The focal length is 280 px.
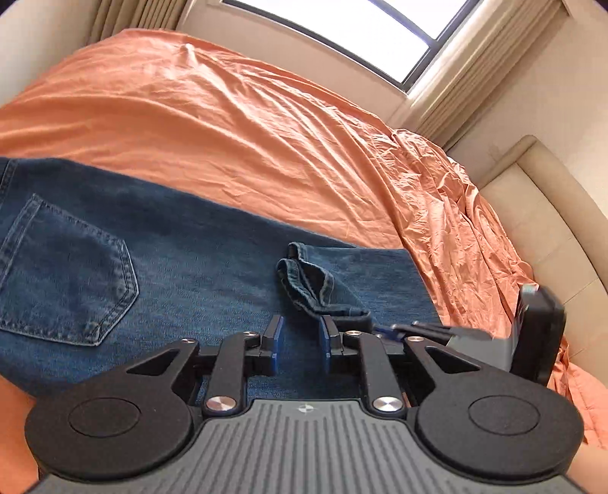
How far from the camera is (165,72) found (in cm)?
46.5

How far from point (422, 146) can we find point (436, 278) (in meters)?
0.69

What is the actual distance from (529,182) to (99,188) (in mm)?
1897

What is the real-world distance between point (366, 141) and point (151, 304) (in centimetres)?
81.4

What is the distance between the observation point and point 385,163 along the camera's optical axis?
0.77 metres

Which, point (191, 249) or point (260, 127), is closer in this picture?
point (191, 249)

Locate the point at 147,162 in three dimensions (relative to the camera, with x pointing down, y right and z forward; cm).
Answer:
(-12.0, -20.9, 32.1)

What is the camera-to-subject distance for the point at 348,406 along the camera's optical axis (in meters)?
0.06

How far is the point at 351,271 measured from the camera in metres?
0.39

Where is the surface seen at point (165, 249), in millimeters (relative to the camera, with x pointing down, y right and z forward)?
(-3, -125, 233)

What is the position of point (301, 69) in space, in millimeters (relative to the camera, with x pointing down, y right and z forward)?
(-1076, -20, 1411)

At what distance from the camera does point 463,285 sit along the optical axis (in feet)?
1.96

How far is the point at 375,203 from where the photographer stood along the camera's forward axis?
580 mm

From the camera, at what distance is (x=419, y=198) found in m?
0.75

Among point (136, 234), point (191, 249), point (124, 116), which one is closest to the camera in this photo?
point (136, 234)

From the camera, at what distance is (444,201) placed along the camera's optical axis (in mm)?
848

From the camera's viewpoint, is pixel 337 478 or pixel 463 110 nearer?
pixel 337 478

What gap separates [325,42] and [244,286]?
1753 mm

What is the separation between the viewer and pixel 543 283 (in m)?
1.07

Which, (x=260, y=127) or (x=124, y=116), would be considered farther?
(x=260, y=127)

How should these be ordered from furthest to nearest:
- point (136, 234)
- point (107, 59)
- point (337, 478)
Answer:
point (107, 59)
point (136, 234)
point (337, 478)

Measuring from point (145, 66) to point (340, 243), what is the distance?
1.844 feet

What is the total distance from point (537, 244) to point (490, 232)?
0.65 m
